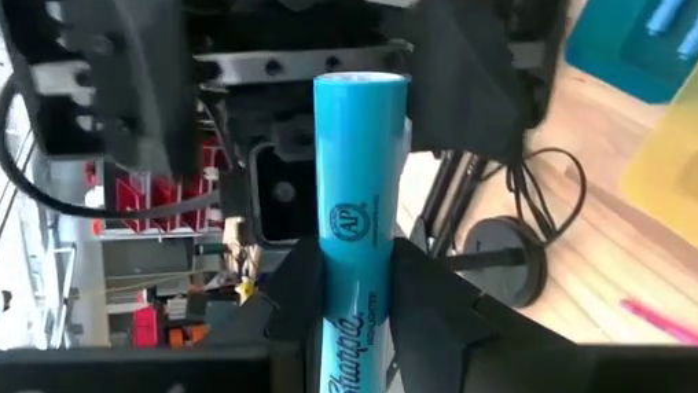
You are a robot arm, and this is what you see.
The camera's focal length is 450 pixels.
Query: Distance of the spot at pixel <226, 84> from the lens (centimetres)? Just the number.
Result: 14.9
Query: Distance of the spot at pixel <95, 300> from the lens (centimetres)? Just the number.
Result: 454.0
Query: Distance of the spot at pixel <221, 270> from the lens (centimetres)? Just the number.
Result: 284.8
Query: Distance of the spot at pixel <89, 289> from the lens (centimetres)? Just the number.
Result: 457.3
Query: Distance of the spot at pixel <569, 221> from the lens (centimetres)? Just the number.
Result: 51.1
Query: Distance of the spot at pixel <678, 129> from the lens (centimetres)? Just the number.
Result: 40.1
